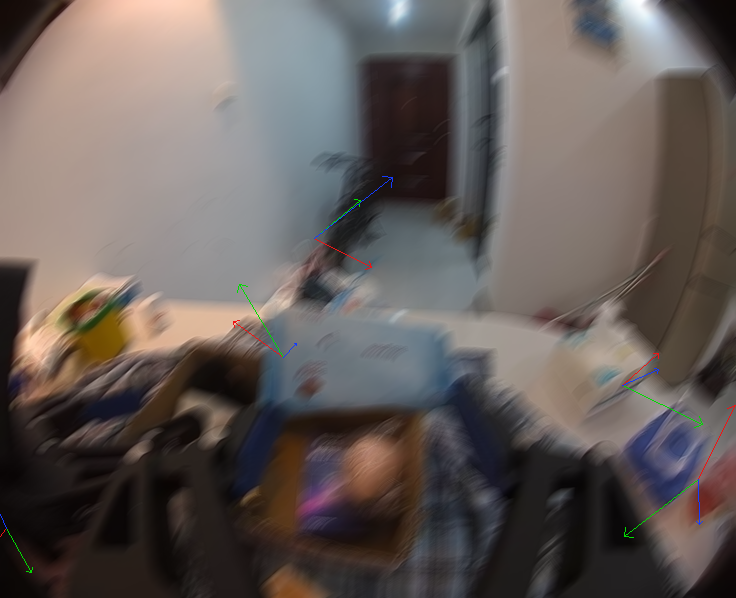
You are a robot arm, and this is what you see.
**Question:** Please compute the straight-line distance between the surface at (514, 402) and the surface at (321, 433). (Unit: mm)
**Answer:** 209

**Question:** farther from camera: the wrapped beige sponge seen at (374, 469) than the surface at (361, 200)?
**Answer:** no

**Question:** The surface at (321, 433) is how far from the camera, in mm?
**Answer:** 227

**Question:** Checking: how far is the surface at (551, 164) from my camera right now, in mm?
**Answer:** 976

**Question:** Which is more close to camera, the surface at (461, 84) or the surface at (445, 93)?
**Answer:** surface at (461, 84)

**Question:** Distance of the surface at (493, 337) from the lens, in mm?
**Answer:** 376

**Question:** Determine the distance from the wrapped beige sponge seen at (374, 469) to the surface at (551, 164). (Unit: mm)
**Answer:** 1403

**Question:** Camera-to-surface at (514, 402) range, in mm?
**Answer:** 272

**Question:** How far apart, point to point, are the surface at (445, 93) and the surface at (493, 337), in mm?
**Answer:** 3833

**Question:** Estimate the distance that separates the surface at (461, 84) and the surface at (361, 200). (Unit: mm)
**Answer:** 2061

